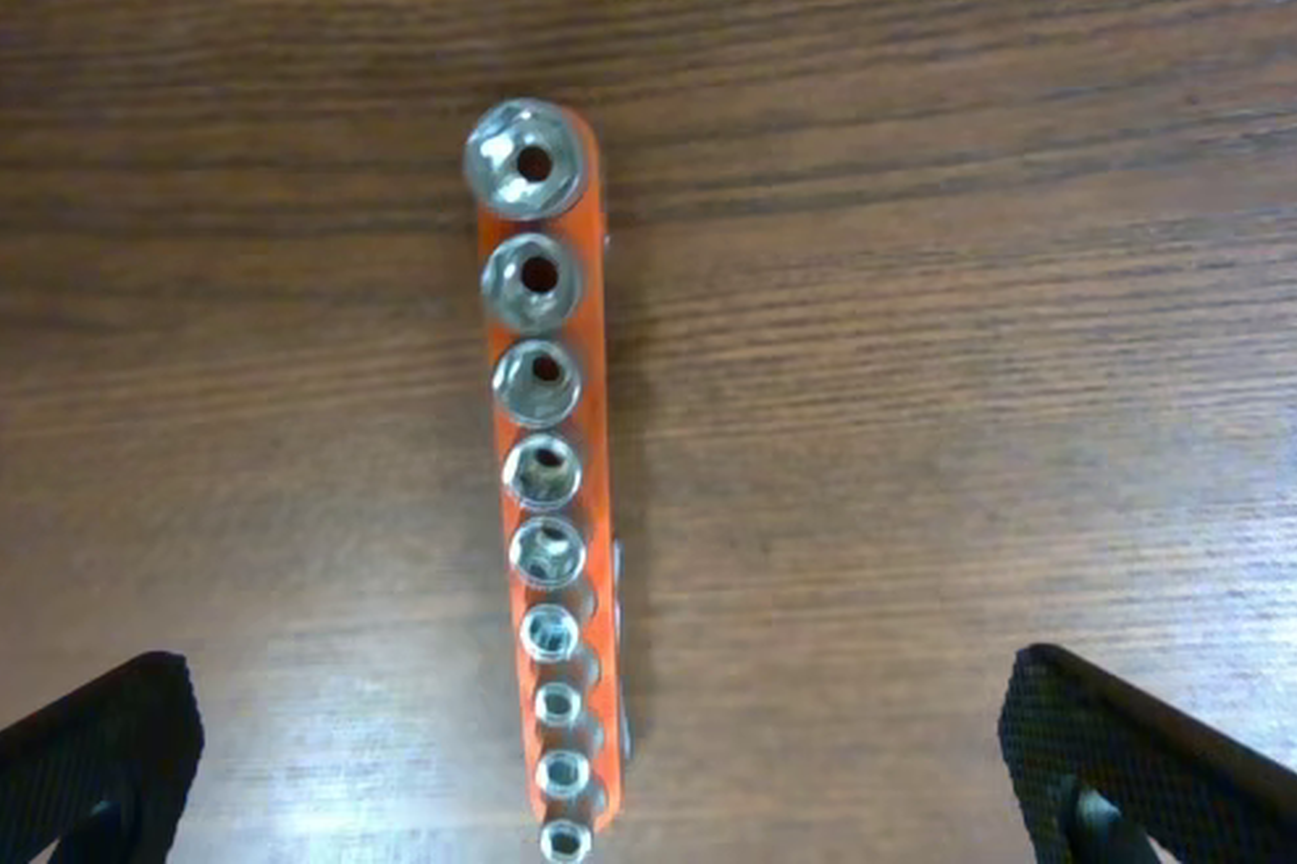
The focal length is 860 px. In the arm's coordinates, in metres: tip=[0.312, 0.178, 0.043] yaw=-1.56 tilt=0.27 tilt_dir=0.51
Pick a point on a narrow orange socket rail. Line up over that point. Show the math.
Narrow orange socket rail: pixel (531, 151)
Spot straight below the gripper: (638, 525)
Gap right in the picture ≈ -0.014 m
Gap up in the picture ≈ 0.060 m
Picture right, in the arm's axes = (cos(yaw), sin(yaw)) = (cos(-1.56), sin(-1.56)) = (0.011, -1.000)
Picture up, in the arm's axes = (-sin(yaw), cos(yaw)) = (1.000, 0.011)
Move = gap right · picture right + gap up · picture up = -0.014 · (0.011, -1.000) + 0.060 · (1.000, 0.011) = (0.060, 0.015) m
New position = tip + move = (0.312, 0.178) + (0.060, 0.015) = (0.372, 0.193) m
Length of the move = √(0.060² + 0.015²) = 0.062 m
Lined up already (within 0.02 m)? 0.062 ≥ 0.02, so no
